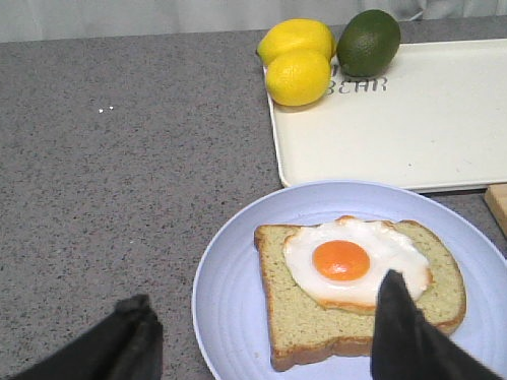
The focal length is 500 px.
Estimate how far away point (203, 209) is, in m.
0.443
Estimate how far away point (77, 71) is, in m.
0.615
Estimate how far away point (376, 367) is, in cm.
11.7
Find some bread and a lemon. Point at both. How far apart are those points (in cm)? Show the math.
Bread: pixel (309, 332), depth ≈ 32.8 cm
Lemon: pixel (293, 35), depth ≈ 54.9 cm
Difference across the image ≈ 27.8 cm
Depth difference = 54.9 − 32.8 = 22.1 cm
Total distance = √(difference across the image² + depth difference²) = √(27.8² + 22.1²) = 35.5 cm
